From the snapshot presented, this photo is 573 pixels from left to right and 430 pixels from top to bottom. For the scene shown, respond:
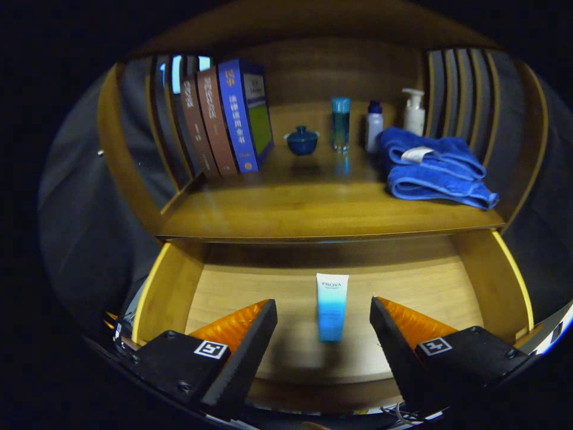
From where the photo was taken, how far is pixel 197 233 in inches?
9.63

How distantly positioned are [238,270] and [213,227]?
0.12m

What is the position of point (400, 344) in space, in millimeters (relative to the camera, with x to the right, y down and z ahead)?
(53, 76, 64)

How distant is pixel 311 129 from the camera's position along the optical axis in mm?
439

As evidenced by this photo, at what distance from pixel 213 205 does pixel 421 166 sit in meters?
0.30

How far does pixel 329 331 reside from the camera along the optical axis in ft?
0.68

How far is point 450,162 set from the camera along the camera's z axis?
0.610 ft

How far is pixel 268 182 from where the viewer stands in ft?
1.06

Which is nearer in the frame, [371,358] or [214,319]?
[371,358]

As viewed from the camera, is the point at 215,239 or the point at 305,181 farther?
the point at 305,181

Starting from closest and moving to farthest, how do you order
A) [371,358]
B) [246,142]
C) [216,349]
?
[216,349] → [371,358] → [246,142]

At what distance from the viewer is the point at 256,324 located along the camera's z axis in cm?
10.2

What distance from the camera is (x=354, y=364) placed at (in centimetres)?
16.6

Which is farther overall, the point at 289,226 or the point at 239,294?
the point at 239,294

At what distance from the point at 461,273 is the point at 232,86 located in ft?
1.73

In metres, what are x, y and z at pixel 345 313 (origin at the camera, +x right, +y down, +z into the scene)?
(0.077, 0.157, 0.230)

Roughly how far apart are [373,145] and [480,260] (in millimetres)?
322

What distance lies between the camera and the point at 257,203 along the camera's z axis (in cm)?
28.0

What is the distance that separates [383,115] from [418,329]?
19.44 inches

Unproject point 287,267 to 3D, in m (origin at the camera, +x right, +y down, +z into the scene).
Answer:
(-0.001, 0.099, 0.310)

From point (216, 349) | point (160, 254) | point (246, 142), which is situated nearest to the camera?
point (216, 349)

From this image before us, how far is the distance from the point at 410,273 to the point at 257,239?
0.24 m

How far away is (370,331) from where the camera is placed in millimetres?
199
